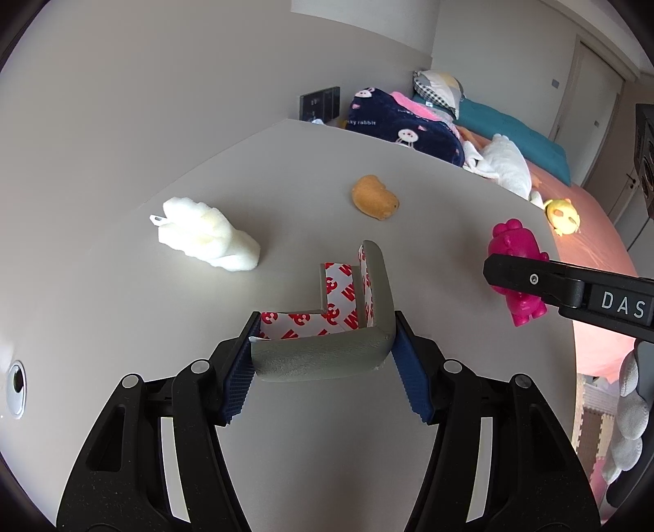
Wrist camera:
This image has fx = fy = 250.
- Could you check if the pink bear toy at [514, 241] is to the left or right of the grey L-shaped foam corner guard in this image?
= right
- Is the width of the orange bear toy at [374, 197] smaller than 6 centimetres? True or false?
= True
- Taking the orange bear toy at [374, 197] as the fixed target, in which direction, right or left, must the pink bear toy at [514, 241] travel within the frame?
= left
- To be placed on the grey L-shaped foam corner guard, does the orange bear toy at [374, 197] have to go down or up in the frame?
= down
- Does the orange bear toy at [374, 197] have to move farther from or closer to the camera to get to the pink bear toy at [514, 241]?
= closer
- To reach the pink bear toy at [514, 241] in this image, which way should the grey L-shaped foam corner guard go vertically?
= up
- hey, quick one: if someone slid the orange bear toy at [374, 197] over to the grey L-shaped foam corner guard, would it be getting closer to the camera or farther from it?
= closer
